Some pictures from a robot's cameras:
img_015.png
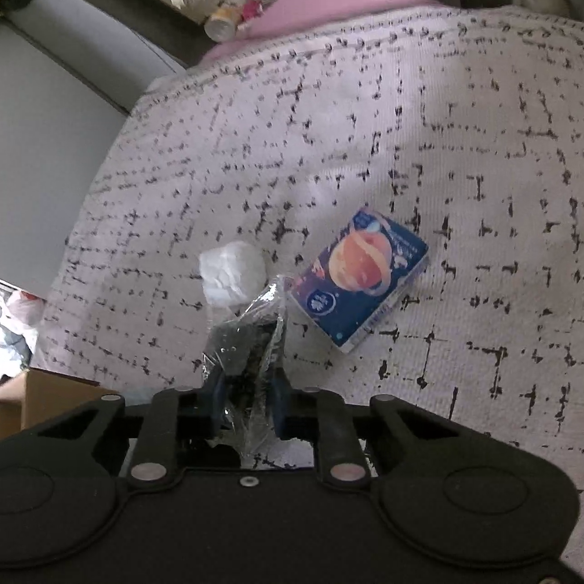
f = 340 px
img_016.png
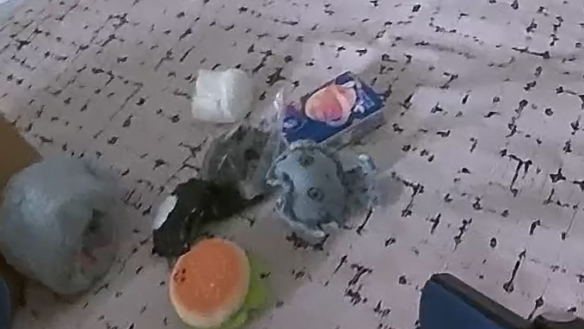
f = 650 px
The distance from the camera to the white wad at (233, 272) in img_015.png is 22 cm.
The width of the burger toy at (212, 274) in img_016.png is 5 cm.
